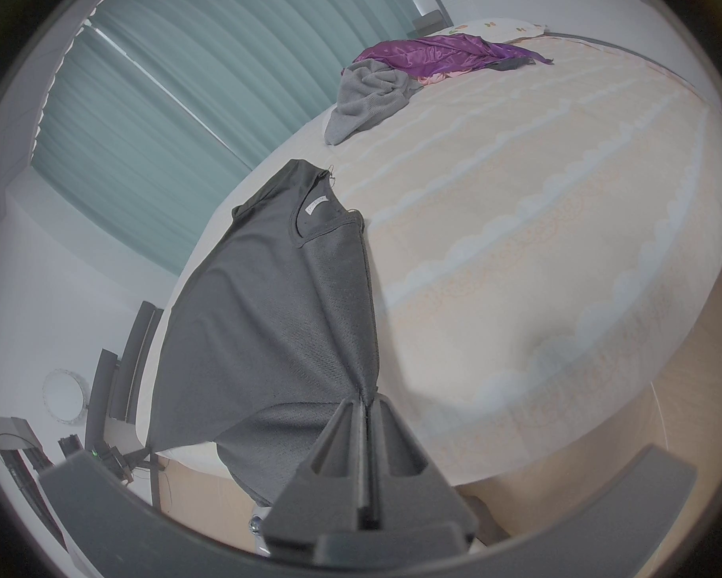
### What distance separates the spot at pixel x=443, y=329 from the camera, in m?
Roughly 0.102 metres.

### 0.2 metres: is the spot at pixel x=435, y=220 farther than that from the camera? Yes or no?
No.

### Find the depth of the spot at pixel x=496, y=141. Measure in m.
It's 0.144 metres away.

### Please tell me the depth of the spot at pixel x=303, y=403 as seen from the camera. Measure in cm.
I'd estimate 11.6 centimetres.

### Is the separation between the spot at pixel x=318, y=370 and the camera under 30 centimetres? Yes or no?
Yes.

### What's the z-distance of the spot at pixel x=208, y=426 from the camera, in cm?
I'd estimate 15.8 centimetres.

